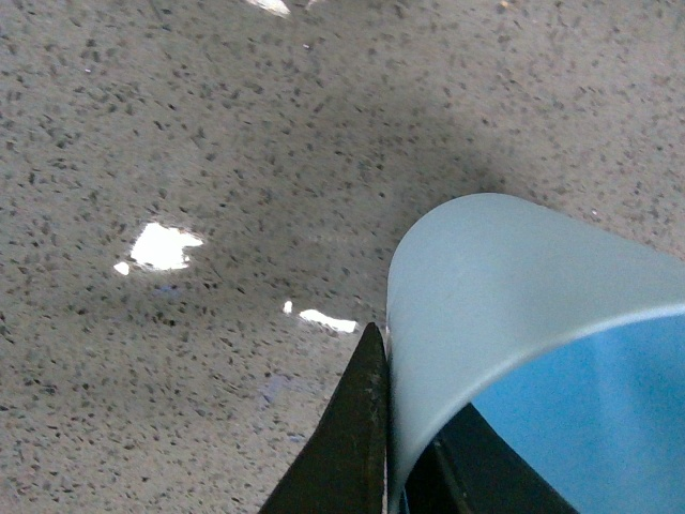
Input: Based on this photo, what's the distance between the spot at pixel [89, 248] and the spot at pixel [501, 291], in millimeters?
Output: Approximately 114 mm.
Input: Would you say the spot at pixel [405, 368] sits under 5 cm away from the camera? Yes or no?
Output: No.
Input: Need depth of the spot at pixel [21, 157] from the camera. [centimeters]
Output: Approximately 11.5 cm.
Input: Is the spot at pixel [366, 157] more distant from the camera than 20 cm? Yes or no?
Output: No.
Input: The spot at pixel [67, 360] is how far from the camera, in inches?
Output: Approximately 5.1 in.
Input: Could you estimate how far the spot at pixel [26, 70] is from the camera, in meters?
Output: Approximately 0.111 m.
